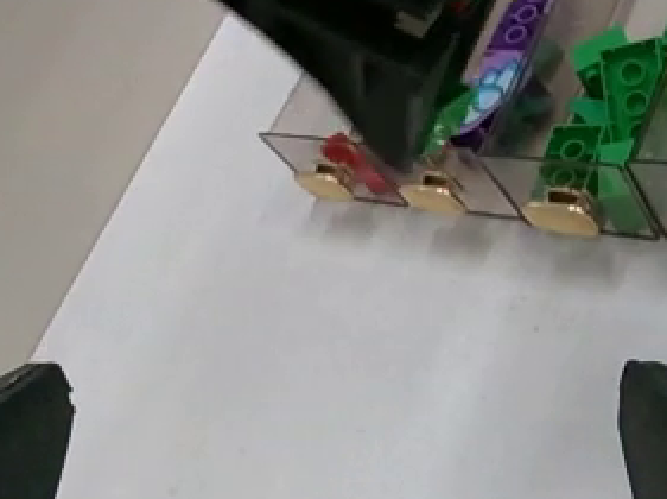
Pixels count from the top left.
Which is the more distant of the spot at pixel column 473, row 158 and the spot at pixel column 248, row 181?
The spot at pixel column 248, row 181.

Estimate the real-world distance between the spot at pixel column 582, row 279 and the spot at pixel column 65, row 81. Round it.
16 inches.

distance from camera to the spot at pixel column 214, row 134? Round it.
28 inches.

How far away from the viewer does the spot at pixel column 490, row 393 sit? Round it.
18 inches.

